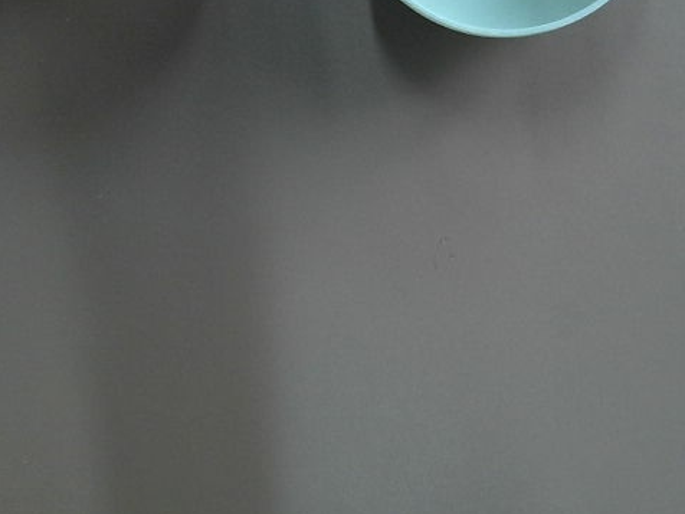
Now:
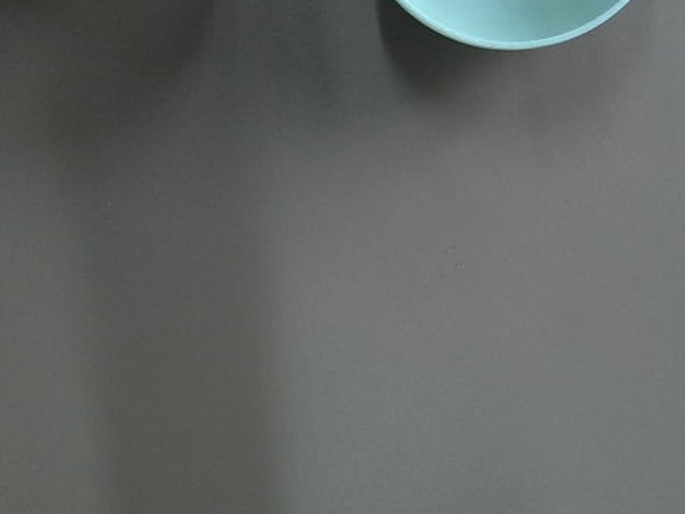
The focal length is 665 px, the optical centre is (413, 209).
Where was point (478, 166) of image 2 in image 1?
[472, 155]
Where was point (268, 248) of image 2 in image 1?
[261, 239]
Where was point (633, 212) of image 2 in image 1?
[628, 201]
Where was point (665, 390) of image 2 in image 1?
[660, 380]
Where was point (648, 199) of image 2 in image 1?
[643, 188]
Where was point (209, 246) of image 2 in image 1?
[201, 238]
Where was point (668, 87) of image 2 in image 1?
[663, 75]
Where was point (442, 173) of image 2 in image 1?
[436, 163]
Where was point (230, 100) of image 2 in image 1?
[222, 89]
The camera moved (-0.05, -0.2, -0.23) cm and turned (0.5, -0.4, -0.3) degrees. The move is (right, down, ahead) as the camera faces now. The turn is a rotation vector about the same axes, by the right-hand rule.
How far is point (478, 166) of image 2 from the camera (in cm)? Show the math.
Match in image 1: (472, 155)
Lens distortion: small
With the camera's turn undone = (472, 155) rotated by (-0.5, 0.4, 0.3) degrees = (477, 161)
Parallax in y = 161 - 166 = -5 px, too small to triangulate
Estimated depth ≈ 34.0 cm
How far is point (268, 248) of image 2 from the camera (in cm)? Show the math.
Match in image 1: (261, 239)
Lens distortion: small
With the camera's turn undone = (261, 239) rotated by (-0.5, 0.4, 0.3) degrees = (266, 244)
Parallax in y = 244 - 248 = -4 px, too small to triangulate
Estimated depth ≈ 34.0 cm
